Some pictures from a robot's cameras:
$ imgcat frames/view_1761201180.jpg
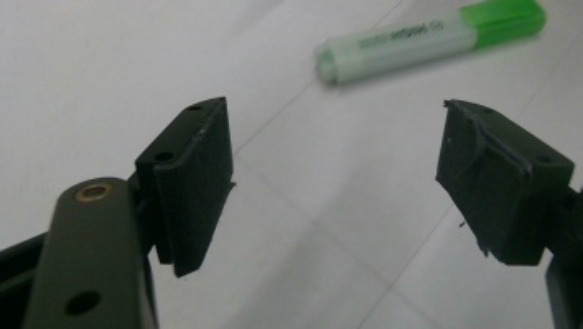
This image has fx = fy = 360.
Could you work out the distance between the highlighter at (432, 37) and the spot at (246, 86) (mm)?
100 mm

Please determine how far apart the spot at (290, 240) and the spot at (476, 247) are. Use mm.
76 mm

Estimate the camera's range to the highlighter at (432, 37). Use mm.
176 mm

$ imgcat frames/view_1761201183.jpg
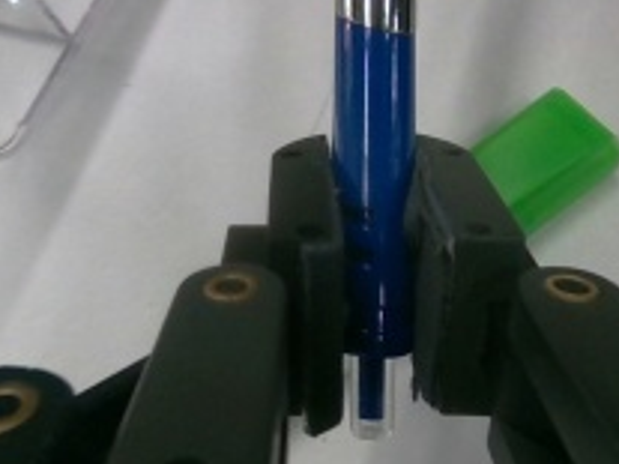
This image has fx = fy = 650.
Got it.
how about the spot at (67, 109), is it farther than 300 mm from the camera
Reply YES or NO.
NO

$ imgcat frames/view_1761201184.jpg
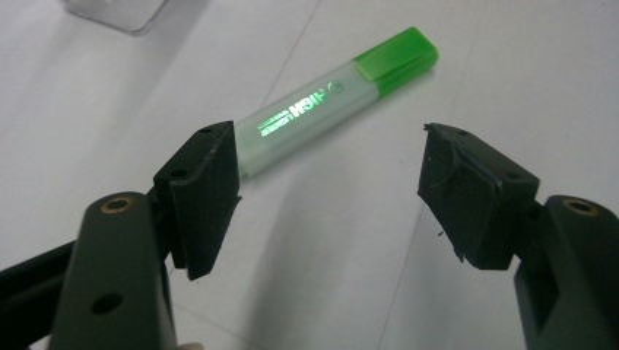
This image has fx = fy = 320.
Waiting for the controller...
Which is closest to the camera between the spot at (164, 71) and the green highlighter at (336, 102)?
The green highlighter at (336, 102)

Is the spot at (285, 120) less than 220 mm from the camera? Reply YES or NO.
YES

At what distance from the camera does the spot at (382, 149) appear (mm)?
156 mm

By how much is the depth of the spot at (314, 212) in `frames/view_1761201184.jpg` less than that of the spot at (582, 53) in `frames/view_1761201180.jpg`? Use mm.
28 mm

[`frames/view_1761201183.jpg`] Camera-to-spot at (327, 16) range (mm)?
189 mm

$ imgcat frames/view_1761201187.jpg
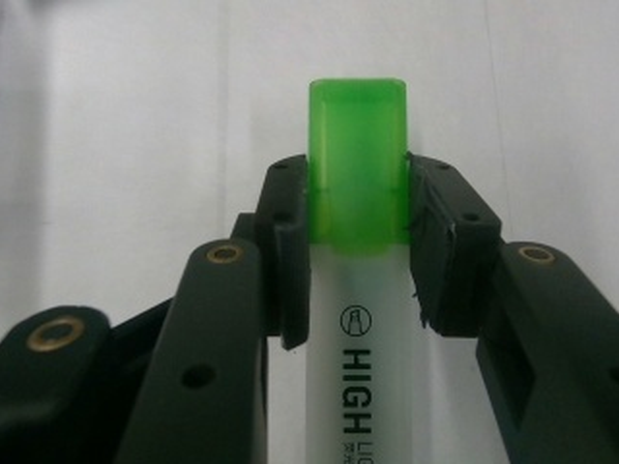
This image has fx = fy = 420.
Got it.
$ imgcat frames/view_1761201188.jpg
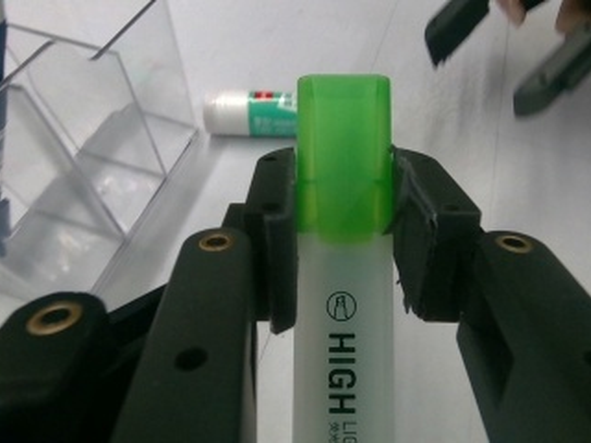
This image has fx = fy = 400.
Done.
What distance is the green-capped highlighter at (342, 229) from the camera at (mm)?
87 mm

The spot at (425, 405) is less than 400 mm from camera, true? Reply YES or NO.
YES

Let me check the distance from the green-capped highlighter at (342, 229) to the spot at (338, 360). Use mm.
28 mm

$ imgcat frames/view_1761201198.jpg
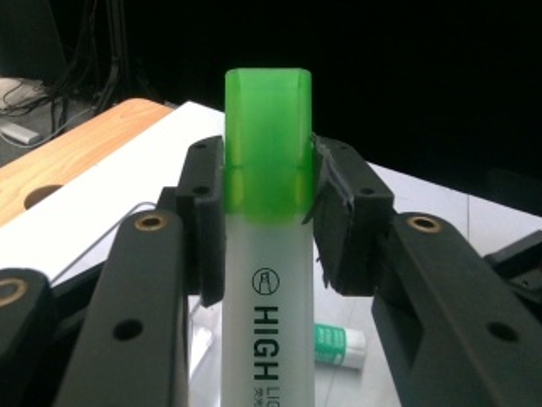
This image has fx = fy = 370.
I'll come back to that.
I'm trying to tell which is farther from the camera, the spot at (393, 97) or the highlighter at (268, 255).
The spot at (393, 97)

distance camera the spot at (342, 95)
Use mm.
1051 mm

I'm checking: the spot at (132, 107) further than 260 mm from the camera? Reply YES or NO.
YES

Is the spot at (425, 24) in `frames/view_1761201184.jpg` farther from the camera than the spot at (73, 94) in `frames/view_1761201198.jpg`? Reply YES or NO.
NO

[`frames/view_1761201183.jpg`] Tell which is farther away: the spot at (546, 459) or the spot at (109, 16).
The spot at (109, 16)

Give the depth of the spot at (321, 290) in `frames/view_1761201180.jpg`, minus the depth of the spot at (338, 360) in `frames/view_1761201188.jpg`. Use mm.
57 mm

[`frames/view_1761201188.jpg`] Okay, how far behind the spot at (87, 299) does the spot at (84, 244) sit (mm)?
115 mm

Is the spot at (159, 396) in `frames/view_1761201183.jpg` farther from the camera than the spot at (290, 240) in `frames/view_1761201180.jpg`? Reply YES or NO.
NO

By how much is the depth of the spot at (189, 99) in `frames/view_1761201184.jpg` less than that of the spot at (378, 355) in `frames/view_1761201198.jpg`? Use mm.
109 mm

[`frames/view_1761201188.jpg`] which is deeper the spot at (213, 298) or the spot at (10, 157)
The spot at (10, 157)

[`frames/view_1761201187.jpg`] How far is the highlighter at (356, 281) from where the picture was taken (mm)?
88 mm

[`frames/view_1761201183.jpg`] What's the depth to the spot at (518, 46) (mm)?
172 mm

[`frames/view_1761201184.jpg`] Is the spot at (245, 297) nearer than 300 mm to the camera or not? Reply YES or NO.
YES

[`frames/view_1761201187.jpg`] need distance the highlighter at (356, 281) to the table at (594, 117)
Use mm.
106 mm

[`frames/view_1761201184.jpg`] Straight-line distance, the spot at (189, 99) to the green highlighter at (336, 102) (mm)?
79 mm

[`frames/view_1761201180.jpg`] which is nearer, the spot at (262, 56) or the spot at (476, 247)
The spot at (476, 247)

